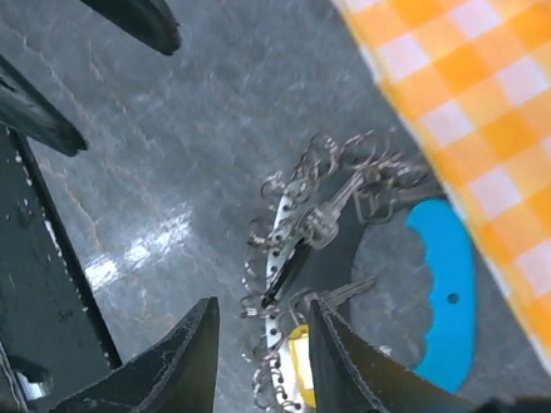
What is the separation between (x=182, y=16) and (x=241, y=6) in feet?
0.133

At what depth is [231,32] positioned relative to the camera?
0.334m

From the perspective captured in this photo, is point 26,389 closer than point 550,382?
No

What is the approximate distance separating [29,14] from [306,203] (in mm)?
241

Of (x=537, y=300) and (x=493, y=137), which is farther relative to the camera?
(x=493, y=137)

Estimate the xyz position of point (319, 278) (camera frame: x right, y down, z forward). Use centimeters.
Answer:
(2.7, 4.4, 29.7)

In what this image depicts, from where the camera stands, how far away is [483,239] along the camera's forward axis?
0.284m

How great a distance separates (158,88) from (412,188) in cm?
17.8

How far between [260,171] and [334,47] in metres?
0.094

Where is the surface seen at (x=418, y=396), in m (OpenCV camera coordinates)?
(0.023, 0.030, 0.077)

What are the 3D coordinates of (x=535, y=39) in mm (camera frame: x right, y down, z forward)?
(157, -100, 303)

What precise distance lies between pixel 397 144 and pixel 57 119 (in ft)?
0.779

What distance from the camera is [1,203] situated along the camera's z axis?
1.077ft

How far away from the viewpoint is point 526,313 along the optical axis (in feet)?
0.898

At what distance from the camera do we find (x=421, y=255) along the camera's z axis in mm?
293

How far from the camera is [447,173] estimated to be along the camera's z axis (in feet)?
0.960

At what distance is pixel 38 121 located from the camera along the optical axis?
0.101 m

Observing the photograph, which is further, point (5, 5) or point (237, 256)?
point (5, 5)

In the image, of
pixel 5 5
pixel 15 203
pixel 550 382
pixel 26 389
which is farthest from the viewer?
pixel 5 5

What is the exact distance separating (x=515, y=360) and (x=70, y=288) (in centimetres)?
27.5

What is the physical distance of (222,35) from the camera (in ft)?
1.097

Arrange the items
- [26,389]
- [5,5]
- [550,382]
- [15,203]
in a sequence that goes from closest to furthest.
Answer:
[550,382]
[26,389]
[15,203]
[5,5]

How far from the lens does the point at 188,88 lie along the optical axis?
0.330 meters
